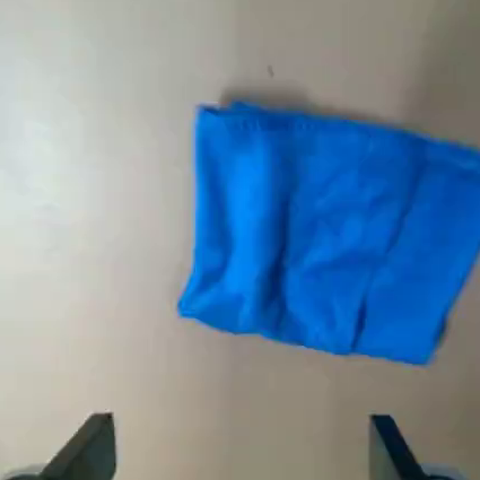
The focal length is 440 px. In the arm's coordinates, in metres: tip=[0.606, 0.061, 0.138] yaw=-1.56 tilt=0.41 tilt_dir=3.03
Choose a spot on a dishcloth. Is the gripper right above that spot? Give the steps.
Dishcloth: at (341, 230)
Where the gripper would land: (266, 251)
Offset right in the image: about 0.044 m
Offset up in the image: about 0.015 m
Image right, in the arm's axes = (cos(yaw), sin(yaw)) = (cos(-1.56), sin(-1.56)) = (0.011, -1.000)
Image up, in the arm's axes = (-sin(yaw), cos(yaw)) = (1.000, 0.011)
Move = offset right * image right + offset up * image up = 0.044 * (0.011, -1.000) + 0.015 * (1.000, 0.011) = (0.015, -0.044) m
New position = tip + move = (0.606, 0.061) + (0.015, -0.044) = (0.621, 0.017) m
Length of the move = sqrt(0.015^2 + (-0.044)^2) = 0.046 m
Lined up (within 0.02 m)? 0.046 >= 0.02, so no
